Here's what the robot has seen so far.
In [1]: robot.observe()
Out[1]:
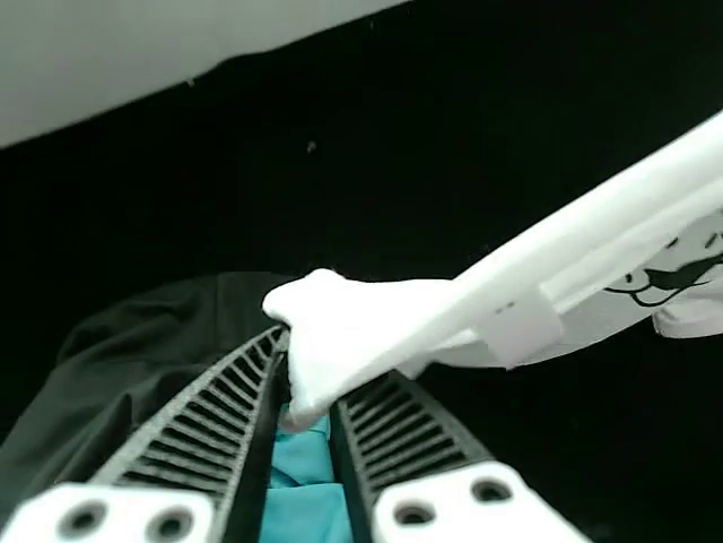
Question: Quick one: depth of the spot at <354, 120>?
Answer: 46.1 cm

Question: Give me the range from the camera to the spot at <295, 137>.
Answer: 46.6 cm

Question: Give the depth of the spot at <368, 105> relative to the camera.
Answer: 45.9 cm

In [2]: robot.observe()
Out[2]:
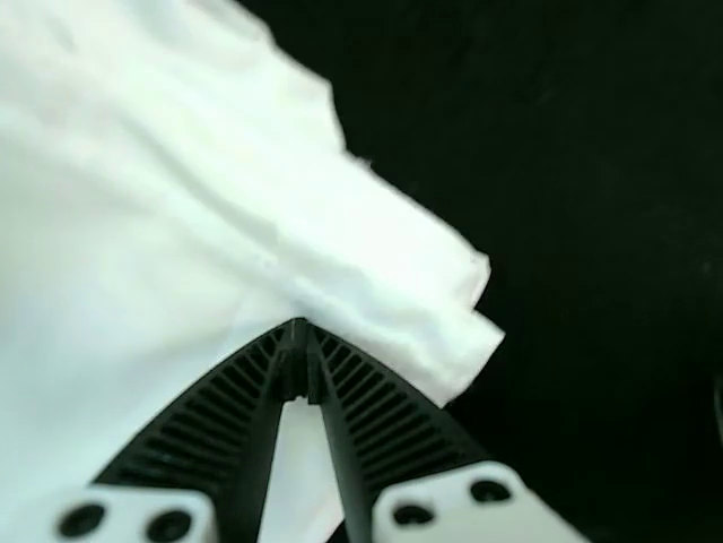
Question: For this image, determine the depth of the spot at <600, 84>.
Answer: 13.3 cm

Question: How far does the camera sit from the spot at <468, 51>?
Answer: 13.5 cm

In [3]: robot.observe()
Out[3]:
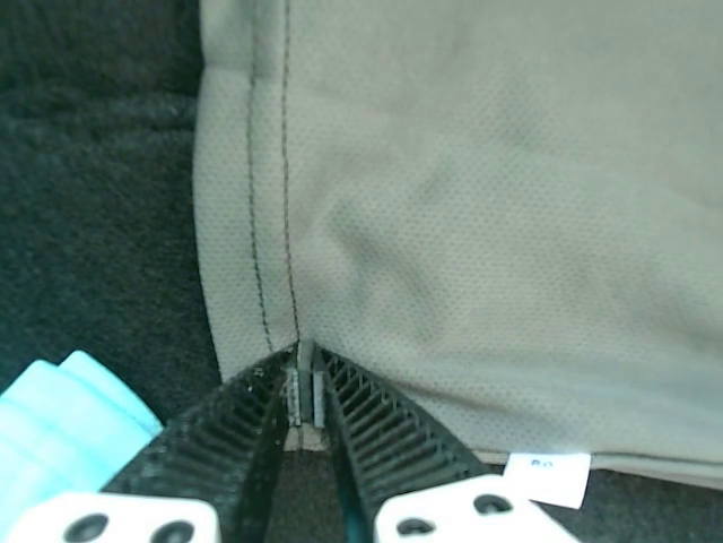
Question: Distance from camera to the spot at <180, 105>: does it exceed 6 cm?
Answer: Yes

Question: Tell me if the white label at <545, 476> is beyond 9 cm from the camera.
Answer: Yes

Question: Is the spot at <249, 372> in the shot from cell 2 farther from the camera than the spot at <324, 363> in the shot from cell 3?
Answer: No

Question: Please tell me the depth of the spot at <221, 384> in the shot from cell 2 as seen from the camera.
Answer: 10.6 cm

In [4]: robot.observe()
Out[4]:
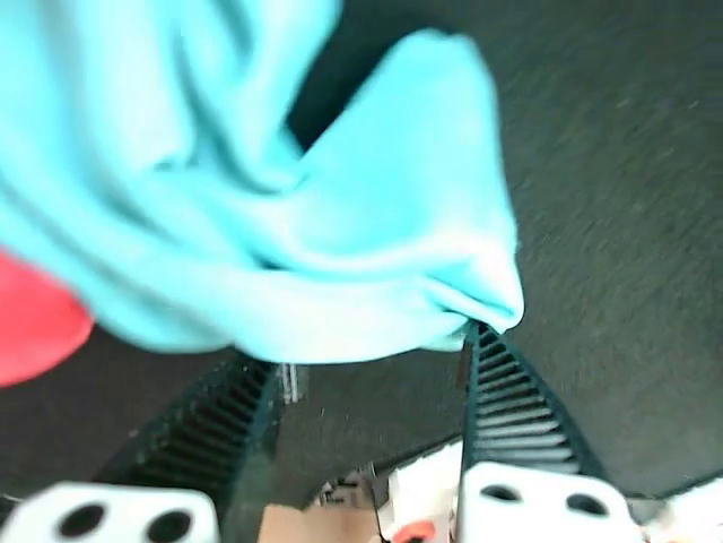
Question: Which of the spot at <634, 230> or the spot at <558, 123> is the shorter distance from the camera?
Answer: The spot at <558, 123>

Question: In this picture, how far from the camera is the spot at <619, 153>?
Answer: 15.5 cm

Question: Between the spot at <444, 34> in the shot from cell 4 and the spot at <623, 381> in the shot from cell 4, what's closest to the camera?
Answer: The spot at <444, 34> in the shot from cell 4

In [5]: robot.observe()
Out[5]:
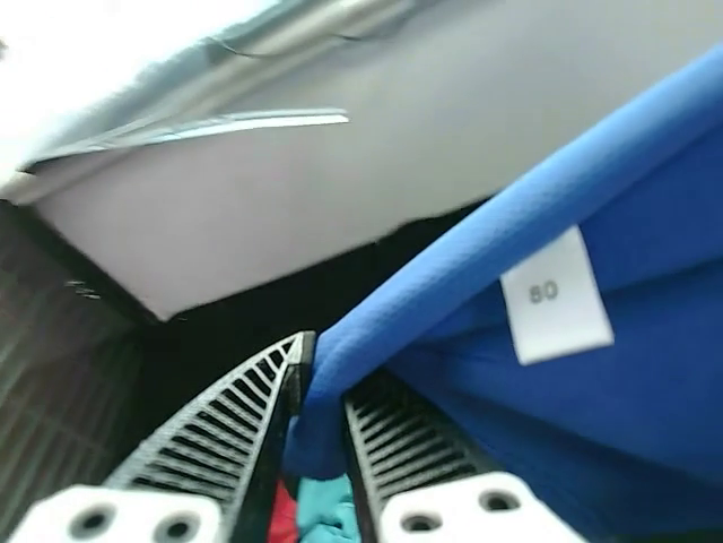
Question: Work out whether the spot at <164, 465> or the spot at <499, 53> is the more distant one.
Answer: The spot at <499, 53>

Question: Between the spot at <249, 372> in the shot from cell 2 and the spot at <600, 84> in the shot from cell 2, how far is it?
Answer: 11.4 cm

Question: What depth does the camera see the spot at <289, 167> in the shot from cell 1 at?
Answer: 46.7 cm

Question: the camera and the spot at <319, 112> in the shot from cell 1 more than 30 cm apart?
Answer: Yes

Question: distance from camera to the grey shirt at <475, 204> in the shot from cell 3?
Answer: 14.3 cm

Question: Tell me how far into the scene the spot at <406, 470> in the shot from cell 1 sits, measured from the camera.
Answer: 8.6 cm

